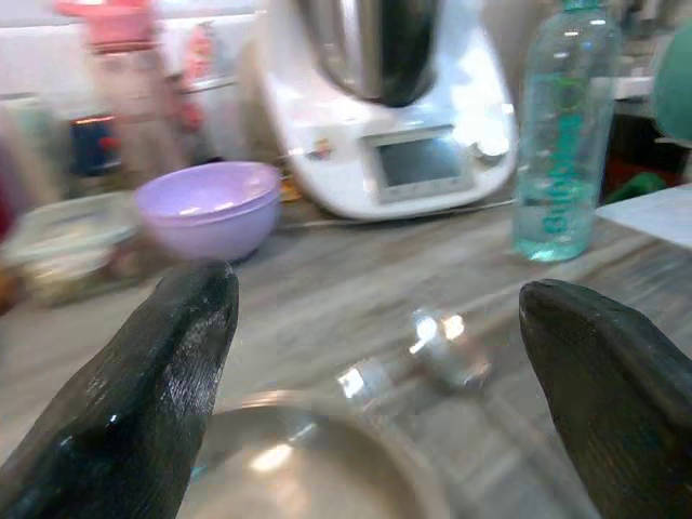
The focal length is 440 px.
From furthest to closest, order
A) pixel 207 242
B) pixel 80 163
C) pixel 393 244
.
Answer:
pixel 80 163, pixel 393 244, pixel 207 242

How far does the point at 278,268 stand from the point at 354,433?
0.788ft

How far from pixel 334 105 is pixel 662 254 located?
1.215 ft

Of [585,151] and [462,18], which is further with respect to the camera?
[462,18]

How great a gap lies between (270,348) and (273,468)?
0.367ft

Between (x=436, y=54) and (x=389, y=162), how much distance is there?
0.187 metres

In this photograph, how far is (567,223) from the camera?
387 millimetres

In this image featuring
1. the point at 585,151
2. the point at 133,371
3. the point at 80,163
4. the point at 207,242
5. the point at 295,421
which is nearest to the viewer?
the point at 133,371

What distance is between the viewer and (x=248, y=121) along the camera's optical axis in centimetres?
62.8

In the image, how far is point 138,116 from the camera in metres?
0.472

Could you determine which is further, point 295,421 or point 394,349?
point 394,349

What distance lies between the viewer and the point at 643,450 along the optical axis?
6.2cm

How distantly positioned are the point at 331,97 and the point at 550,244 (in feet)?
0.970

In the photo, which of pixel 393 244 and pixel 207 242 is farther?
pixel 393 244

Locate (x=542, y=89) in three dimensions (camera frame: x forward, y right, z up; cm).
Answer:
(35.0, 15.7, 13.3)

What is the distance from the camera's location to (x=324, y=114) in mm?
504

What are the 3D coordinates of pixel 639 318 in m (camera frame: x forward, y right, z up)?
(0.073, 0.050, -0.011)

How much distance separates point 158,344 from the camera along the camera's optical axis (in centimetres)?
6.5

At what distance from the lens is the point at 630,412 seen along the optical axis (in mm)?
64

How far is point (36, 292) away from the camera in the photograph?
38.4cm

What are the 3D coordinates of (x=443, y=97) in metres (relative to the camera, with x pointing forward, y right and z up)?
(0.540, 0.119, 0.194)

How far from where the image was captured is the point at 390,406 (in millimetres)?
252

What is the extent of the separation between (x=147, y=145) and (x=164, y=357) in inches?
19.05
